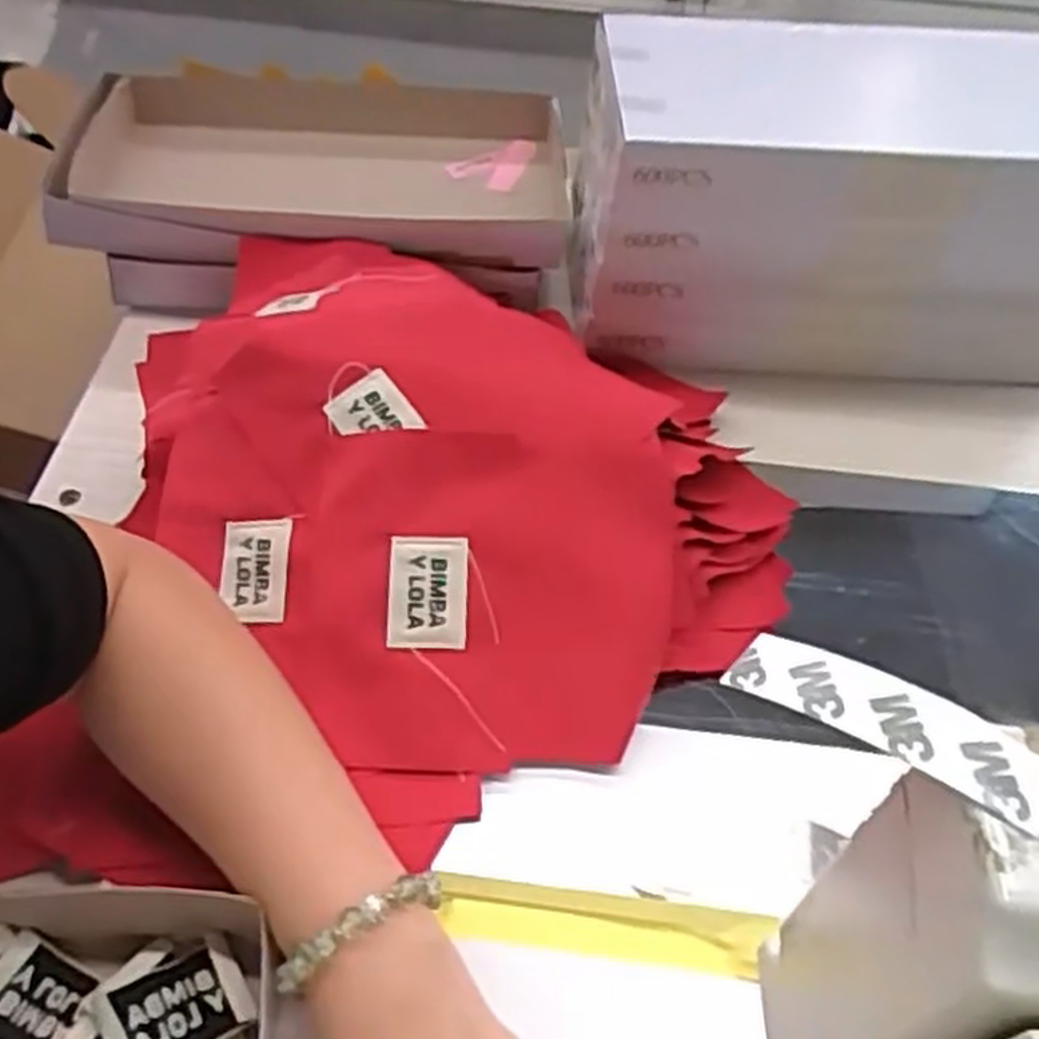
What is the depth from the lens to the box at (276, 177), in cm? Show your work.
Opposite edges: (43, 191), (570, 191)
Actual size parallel to the image plane ≈ 36.1 cm
Size in the image = 570 - 43 = 527 px
Focal length ≈ 990 px
Distance = focal length * actual size / size in the image = 990 * 36.1 / 527 = 67.8 cm
